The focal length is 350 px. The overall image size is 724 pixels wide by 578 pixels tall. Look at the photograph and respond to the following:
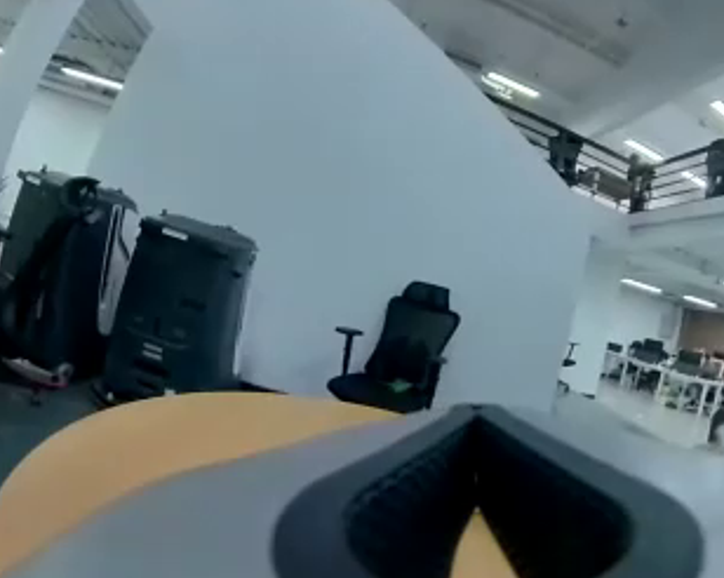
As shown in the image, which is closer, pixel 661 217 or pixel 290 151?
pixel 290 151

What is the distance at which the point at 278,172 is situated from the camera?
2.321 meters

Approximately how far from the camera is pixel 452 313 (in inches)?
87.53

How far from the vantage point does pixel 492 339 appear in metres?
2.463

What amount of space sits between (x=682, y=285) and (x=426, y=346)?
598.0 centimetres

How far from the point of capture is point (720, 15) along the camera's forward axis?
204.2 centimetres

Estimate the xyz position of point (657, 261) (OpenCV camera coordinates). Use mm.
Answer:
(4336, -276, 4077)

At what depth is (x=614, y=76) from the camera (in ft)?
14.122

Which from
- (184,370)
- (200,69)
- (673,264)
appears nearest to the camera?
(184,370)

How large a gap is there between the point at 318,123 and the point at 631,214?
406.3 cm

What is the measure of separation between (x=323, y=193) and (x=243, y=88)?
3.073 feet

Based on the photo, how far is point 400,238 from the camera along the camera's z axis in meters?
2.382

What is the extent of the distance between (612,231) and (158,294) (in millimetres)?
4799

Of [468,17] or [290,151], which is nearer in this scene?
[290,151]

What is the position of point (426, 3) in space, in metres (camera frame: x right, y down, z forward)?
(0.796, -4.898, 4.919)

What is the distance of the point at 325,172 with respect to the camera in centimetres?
232.9

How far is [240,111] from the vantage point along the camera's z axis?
2.284 metres

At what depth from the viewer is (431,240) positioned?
2.394 metres

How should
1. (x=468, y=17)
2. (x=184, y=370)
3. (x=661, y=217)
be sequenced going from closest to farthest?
(x=184, y=370) < (x=661, y=217) < (x=468, y=17)

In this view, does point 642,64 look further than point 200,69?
Yes

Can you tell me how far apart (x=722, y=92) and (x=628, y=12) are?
2132 mm

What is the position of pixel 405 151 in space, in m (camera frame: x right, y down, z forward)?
(0.267, -0.947, 2.341)

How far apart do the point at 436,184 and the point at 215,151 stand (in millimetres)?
1505
